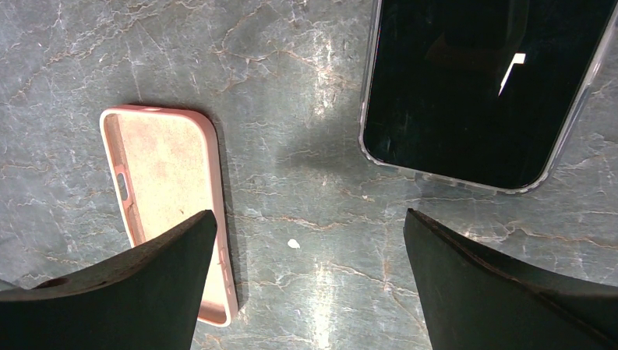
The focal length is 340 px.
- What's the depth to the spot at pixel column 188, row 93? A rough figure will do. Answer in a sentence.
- The distance between the lens and the spot at pixel column 188, row 93 is 0.18 metres.
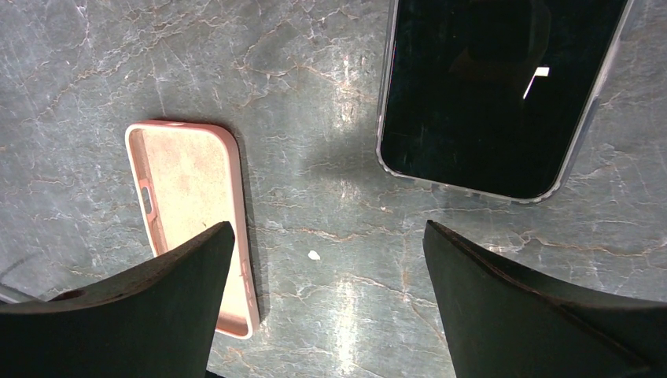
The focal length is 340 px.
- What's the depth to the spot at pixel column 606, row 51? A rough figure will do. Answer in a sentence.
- The distance between the lens and the spot at pixel column 606, row 51 is 0.11 metres.
